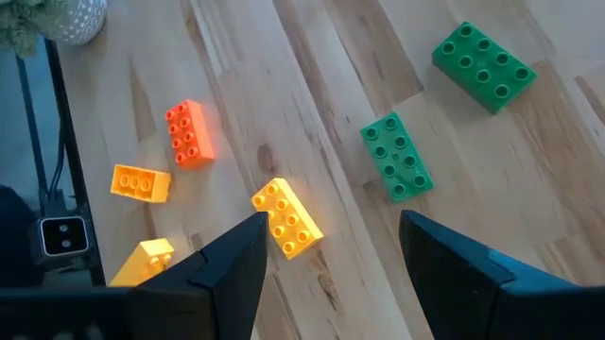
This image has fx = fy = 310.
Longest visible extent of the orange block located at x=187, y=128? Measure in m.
It's 0.068 metres long.

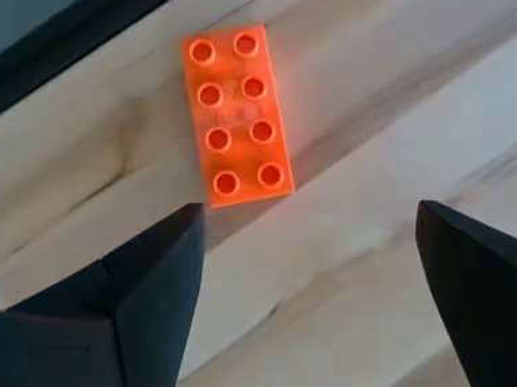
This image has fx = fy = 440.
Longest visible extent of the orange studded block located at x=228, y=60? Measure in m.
It's 0.065 metres long.

